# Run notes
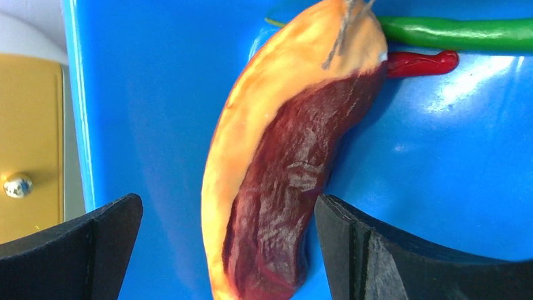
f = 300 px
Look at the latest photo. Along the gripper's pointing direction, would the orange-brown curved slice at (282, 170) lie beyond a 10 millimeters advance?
yes
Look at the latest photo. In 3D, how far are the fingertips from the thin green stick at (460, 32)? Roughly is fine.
My estimate: 141 millimeters.
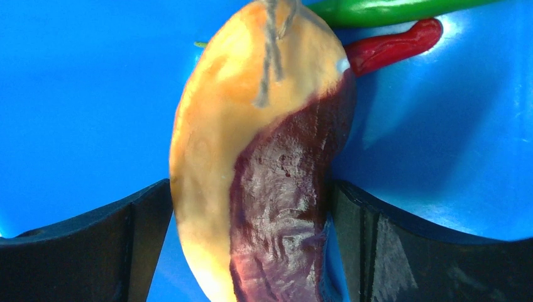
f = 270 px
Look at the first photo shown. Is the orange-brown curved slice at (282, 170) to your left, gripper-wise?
no
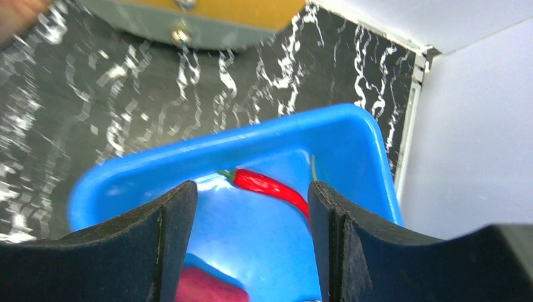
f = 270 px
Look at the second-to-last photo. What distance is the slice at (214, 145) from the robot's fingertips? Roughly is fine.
Approximately 45 millimeters.
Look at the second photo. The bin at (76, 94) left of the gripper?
yes
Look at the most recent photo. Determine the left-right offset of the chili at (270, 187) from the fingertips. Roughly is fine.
It comes to 15 millimeters to the right.
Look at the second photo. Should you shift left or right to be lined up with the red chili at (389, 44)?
Pretty sure it's right.
